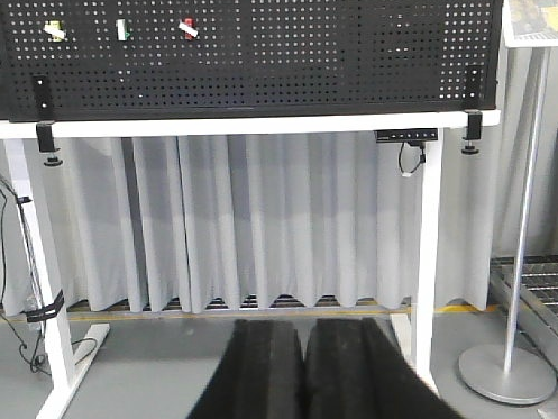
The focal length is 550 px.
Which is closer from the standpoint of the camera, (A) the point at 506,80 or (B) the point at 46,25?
(B) the point at 46,25

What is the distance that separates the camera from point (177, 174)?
6.178ft

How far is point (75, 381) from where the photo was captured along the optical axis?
5.591ft

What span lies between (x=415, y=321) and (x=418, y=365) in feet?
0.431

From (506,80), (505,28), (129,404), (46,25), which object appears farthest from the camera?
(506,80)

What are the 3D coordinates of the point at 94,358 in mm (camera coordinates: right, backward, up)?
(-598, -1850, -488)

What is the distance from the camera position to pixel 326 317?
6.578 feet

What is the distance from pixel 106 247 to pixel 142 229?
0.155 m

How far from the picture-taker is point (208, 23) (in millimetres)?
1095

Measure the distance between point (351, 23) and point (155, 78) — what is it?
40.5cm

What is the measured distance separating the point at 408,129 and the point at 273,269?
1001 millimetres

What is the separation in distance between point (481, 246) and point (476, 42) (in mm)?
1007

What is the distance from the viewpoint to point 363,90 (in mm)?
1134

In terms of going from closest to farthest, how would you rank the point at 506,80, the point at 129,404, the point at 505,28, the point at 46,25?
the point at 46,25
the point at 505,28
the point at 129,404
the point at 506,80

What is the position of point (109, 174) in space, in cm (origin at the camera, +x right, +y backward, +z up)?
(-57.6, -193.1, 11.8)

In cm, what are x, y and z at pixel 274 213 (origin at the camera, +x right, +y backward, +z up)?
(-1.6, -195.7, -1.6)

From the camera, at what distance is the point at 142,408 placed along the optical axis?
1.599 meters

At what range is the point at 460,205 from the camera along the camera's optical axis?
1948mm

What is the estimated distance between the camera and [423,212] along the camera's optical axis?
143.9 cm

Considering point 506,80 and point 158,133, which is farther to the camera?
point 506,80

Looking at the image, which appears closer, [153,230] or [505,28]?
[505,28]

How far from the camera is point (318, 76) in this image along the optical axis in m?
1.125

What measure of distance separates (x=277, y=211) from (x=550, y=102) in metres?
1.038
